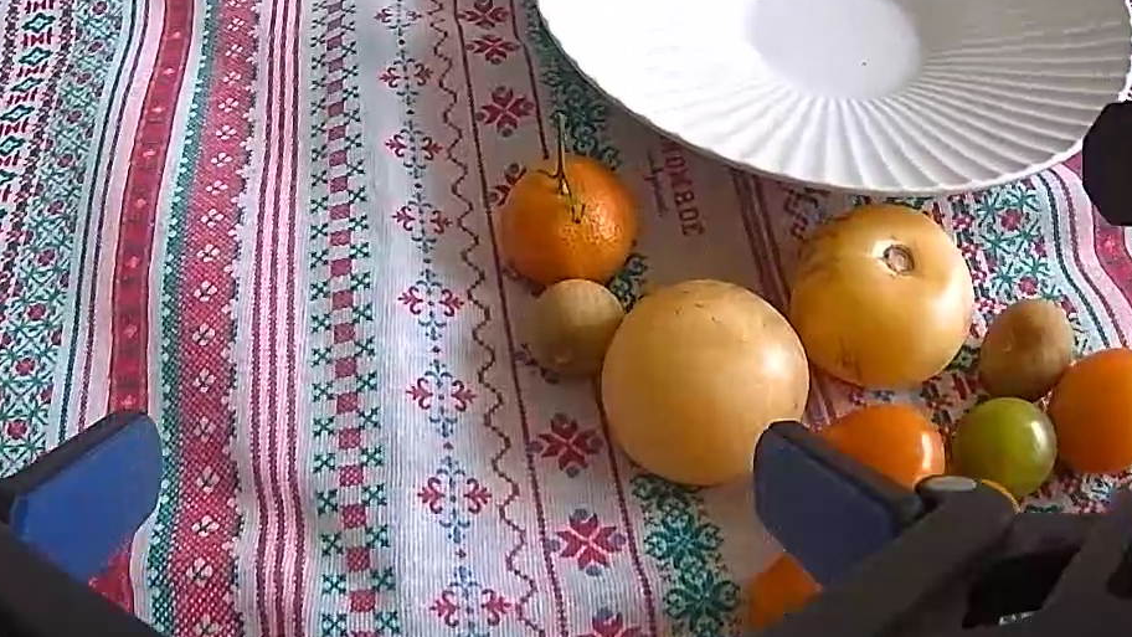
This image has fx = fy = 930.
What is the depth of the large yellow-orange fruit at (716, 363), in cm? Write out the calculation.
Actual span ≈ 5.0 cm
Edges: (630, 456), (770, 305)
Apparent span = sqrt((770 - 630)^2 + (456 - 305)^2) = 206 px
Distance from the camera = focal length * actual span / apparent span = 930 * 5.0 / 206 = 22.6 cm
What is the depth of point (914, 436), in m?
0.195
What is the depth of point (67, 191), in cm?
31.2
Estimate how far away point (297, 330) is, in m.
0.261
